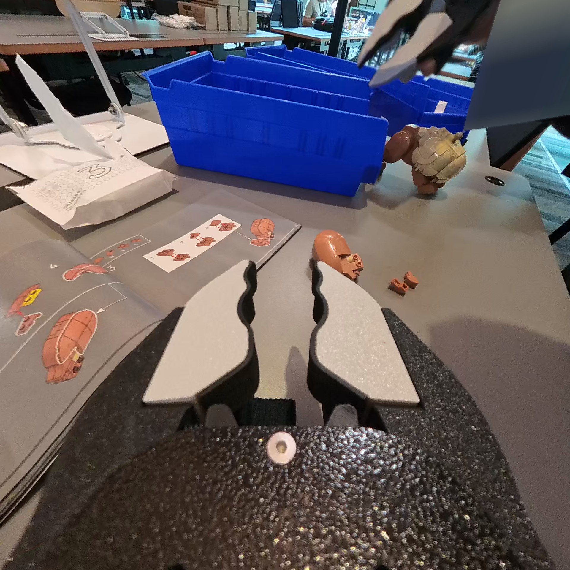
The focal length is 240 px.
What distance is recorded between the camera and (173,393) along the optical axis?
0.063 meters

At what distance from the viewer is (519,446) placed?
0.530 feet

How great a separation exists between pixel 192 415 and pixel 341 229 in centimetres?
27.3

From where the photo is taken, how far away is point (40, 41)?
107.0 cm

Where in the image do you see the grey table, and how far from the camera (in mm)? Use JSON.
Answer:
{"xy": [462, 308], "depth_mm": 236}

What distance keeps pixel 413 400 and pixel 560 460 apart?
19.9 centimetres

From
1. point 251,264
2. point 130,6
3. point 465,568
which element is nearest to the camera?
point 465,568

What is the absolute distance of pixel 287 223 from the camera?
0.288 metres

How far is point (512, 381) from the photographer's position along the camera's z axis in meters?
0.192

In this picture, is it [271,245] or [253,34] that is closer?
[271,245]

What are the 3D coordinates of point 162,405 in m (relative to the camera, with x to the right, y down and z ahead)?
(-0.031, 0.030, 0.060)

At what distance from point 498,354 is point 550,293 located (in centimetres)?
13.4

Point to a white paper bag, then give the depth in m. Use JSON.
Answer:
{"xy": [92, 188], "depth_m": 0.244}

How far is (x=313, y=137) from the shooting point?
28.7cm

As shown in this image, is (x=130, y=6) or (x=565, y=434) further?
(x=130, y=6)

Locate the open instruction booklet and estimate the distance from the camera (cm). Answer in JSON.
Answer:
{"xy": [92, 308], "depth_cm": 14.8}

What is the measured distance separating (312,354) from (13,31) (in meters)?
2.057

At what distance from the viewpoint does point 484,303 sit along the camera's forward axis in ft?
0.799

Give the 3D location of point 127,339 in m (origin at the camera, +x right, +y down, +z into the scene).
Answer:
(-0.092, 0.032, 0.139)

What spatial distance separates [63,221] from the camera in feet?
0.744
